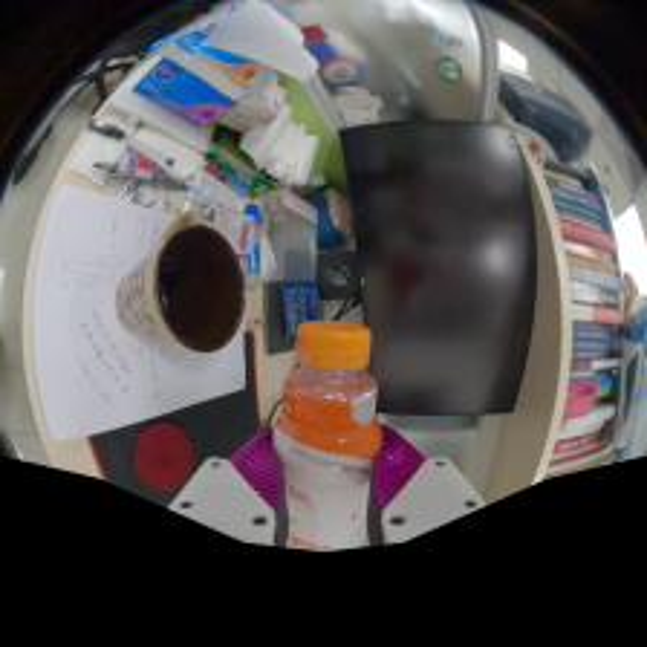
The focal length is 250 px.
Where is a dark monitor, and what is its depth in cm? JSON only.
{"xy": [443, 255], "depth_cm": 36.5}
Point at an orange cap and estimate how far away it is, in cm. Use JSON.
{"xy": [333, 348], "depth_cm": 10.0}
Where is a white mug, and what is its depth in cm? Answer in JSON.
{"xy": [192, 290], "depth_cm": 20.9}
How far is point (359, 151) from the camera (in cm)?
35.1
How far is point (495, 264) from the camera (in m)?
0.34
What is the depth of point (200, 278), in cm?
20.4
